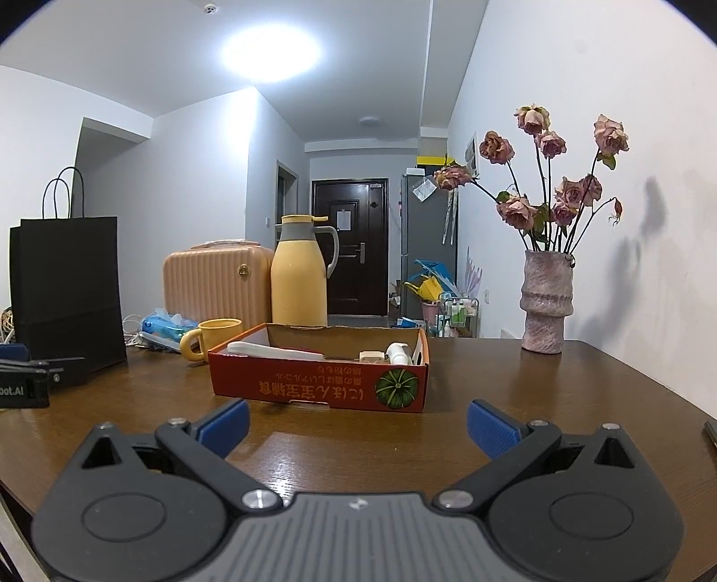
Prompt: Distance of the spot at pixel (101, 288) from the lens?
Options: 1.09 metres | 2.15 metres | 4.25 metres | 0.55 metres
Response: 0.55 metres

Prompt: does the spot at pixel (339, 163) sit further than 2 metres away from the lens
Options: Yes | No
Response: Yes

Prompt: Is the spot at pixel (323, 283) more in the foreground than the spot at pixel (194, 179)?
Options: Yes | No
Response: Yes

Prompt: How much more depth does the spot at pixel (470, 263) have than the spot at pixel (512, 91)?
Options: 2.95 metres | 0.62 metres | 1.35 metres
Response: 1.35 metres

Prompt: i need the depth for the spot at pixel (285, 194)
Options: 2.16 metres | 4.24 metres
Response: 4.24 metres

